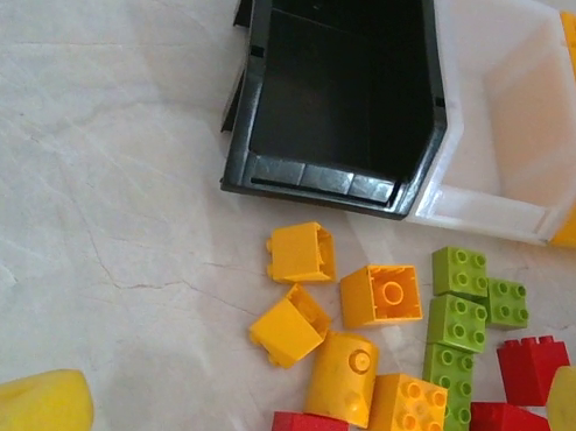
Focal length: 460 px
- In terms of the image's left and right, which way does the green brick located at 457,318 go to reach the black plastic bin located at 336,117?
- Left.
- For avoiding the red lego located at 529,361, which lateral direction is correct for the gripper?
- Left.
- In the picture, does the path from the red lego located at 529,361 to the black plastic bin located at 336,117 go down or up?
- Up.
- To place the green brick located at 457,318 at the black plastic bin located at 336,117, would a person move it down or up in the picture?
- Up.
